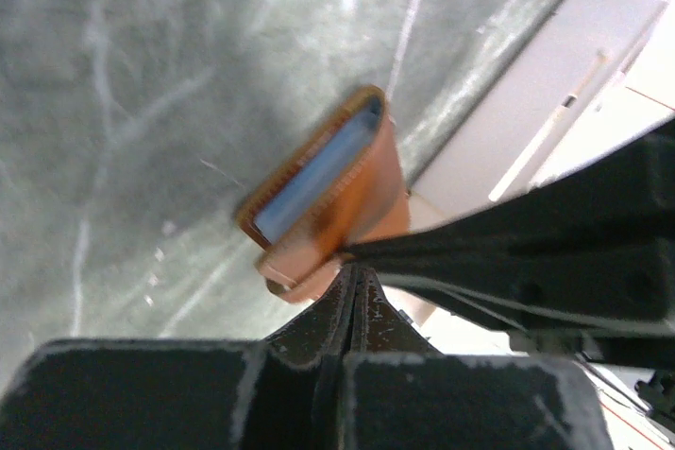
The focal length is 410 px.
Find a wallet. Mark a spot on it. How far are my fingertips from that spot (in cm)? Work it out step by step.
Where the fingertips would meet: at (359, 273), depth ≈ 14.9 cm
Wallet: at (329, 203), depth ≈ 14.6 cm
Ahead = object depth - fingertip depth = 14.6 - 14.9 = -0.3 cm
Right of the fingertips ≈ -1.1 cm
Down from the fingertips ≈ -2.5 cm
Straight-line distance = √(ahead² + right² + down²) = √((-0.3)² + (-1.1)² + (-2.5)²) = 2.7 cm
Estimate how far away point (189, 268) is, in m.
0.140
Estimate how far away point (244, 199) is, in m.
0.140
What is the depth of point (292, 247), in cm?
14.7
